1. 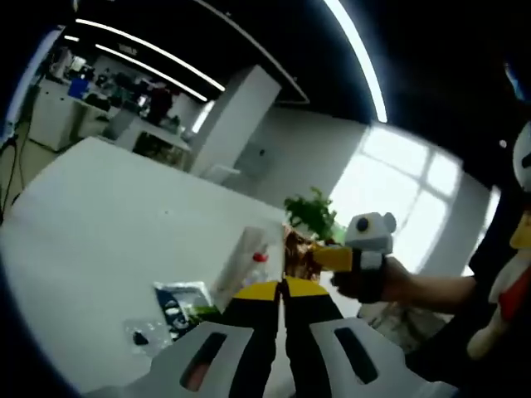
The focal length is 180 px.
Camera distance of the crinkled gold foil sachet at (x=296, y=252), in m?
0.15 m.

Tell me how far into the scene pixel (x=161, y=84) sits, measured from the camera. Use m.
3.63 m.

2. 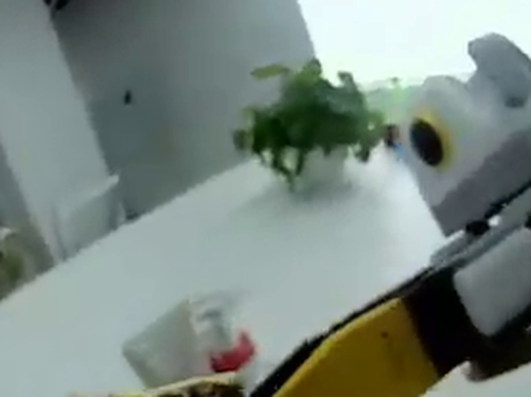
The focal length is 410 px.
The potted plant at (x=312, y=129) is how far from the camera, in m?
0.95 m.

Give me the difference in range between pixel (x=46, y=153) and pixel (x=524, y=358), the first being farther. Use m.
2.48 m.

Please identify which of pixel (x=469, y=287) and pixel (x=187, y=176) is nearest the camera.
Pixel (x=469, y=287).

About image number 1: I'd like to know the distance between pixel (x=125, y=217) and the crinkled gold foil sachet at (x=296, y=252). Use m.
0.46 m.

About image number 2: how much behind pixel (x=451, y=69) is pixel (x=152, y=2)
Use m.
0.83 m.

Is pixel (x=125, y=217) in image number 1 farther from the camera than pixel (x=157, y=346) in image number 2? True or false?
True.

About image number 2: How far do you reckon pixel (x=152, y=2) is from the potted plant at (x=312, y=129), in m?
2.57 m.

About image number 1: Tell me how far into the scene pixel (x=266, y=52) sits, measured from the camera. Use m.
2.07 m.

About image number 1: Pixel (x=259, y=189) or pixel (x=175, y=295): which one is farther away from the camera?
Pixel (x=259, y=189).

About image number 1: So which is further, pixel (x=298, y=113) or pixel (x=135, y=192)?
Pixel (x=298, y=113).

